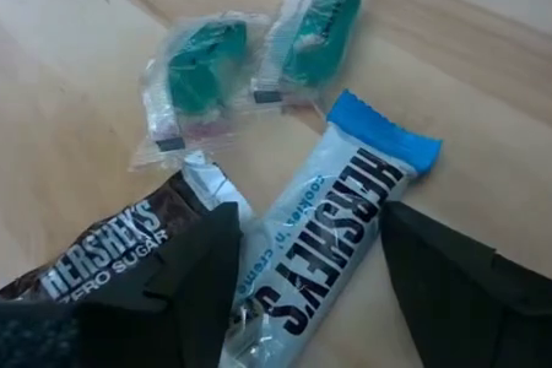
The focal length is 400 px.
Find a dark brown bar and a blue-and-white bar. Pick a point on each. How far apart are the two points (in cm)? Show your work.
Dark brown bar: at (102, 252), depth ≈ 10.5 cm
Blue-and-white bar: at (334, 232), depth ≈ 10.1 cm
Difference across the image ≈ 6.1 cm
Depth difference = 10.5 - 10.1 = 0.4 cm
Total distance = sqrt(difference across the image^2 + depth difference^2) = sqrt(6.1^2 + 0.4^2) = 6.1 cm
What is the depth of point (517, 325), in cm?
5.6
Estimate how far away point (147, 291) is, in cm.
6.0
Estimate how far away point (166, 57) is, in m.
0.135
